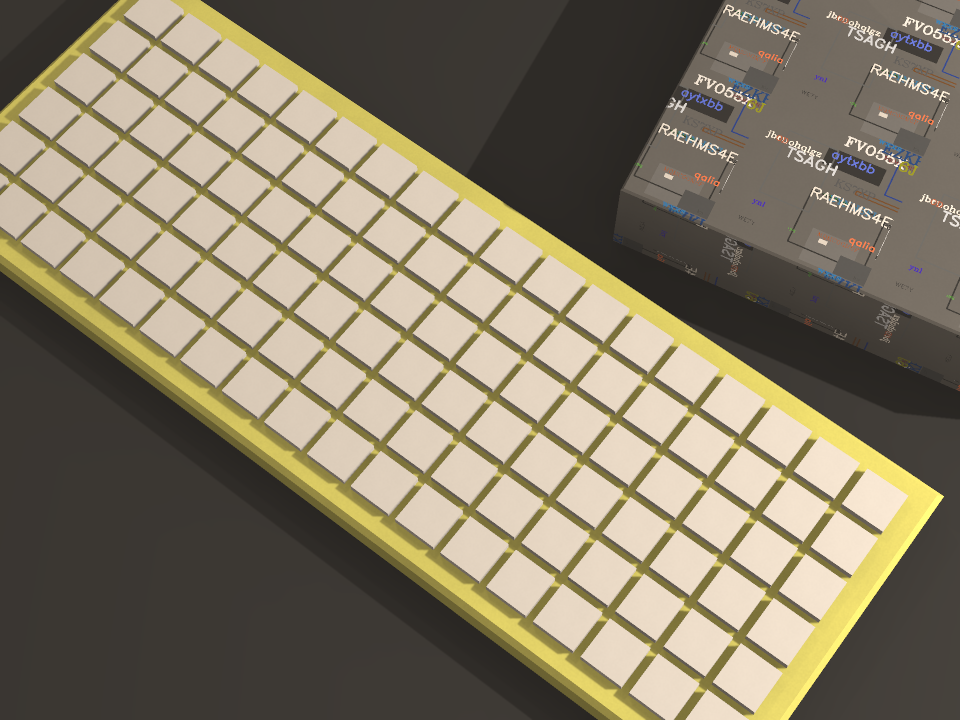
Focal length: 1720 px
Looking through the camera, pixel column 35, row 290 is about sixty-one centimetres away.
From the viewpoint of this photo, the keyboard at column 444, row 374 is fifty-nine centimetres away.
Pixel column 160, row 217 sits sixty-two centimetres from the camera.
The estimated depth of pixel column 855, row 30 from the camera is sixty-three centimetres.
